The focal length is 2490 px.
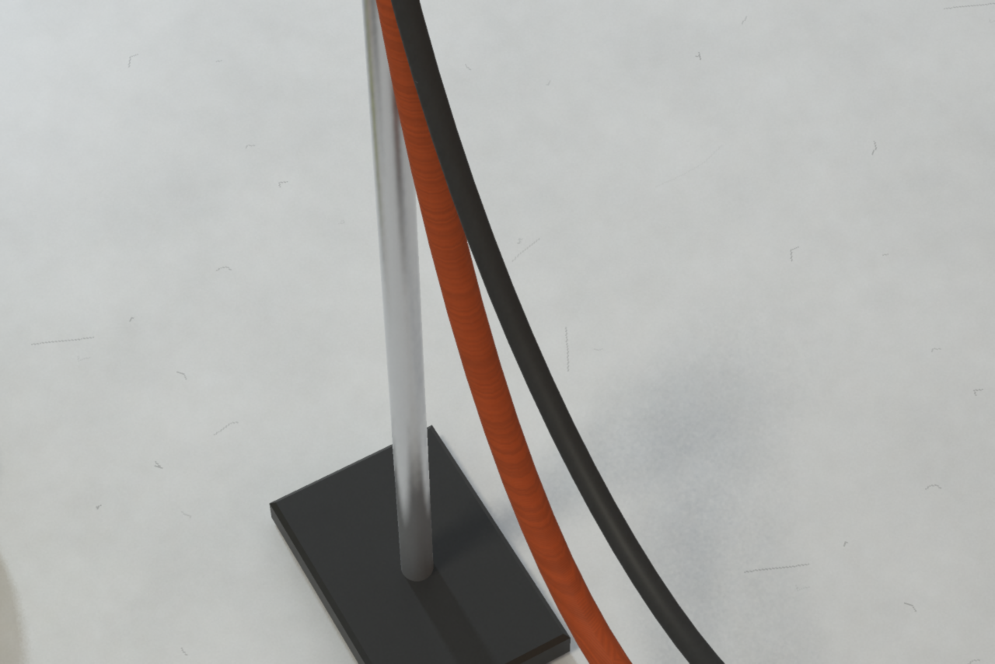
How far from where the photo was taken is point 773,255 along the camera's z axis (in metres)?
1.04

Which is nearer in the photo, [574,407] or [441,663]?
[441,663]

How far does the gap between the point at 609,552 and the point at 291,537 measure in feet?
0.40

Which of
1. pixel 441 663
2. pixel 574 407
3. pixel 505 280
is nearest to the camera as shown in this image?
pixel 505 280

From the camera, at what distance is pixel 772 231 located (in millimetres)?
1043

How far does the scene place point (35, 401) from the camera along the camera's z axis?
996 millimetres

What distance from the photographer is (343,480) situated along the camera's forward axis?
95.8 centimetres

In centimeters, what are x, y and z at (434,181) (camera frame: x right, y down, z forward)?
(-1.8, -4.2, 69.6)

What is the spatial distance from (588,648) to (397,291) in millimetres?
125

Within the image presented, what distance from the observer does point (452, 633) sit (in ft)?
3.02

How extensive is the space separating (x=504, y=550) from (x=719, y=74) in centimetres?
26.3

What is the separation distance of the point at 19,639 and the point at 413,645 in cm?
15.0

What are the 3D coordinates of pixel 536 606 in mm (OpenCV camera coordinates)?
(15, 102, 928)

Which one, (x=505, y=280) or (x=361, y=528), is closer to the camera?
(x=505, y=280)

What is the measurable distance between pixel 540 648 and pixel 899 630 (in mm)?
137

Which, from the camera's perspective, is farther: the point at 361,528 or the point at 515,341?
the point at 361,528

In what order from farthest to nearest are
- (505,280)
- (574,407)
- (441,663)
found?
(574,407) → (441,663) → (505,280)

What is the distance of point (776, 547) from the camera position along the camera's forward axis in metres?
0.96

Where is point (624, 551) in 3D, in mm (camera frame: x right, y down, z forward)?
(35, 60, 682)

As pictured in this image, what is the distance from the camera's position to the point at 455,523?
3.110ft

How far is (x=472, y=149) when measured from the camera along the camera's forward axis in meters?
1.07

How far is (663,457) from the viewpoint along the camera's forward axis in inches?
38.64

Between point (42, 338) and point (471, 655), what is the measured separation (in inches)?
9.11
